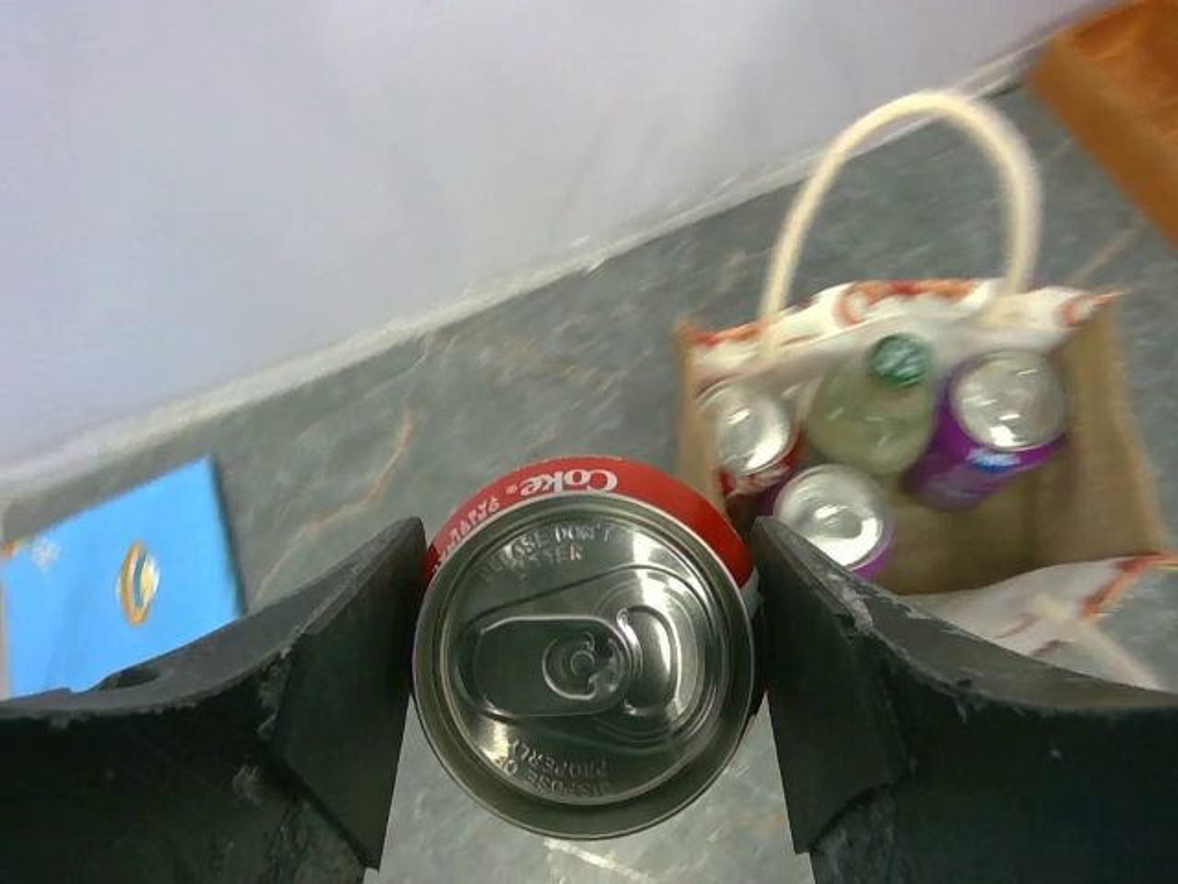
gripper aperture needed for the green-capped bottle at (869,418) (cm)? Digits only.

5.7

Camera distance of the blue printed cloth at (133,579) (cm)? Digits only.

51.8

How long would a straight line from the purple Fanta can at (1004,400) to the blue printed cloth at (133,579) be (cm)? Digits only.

58.1

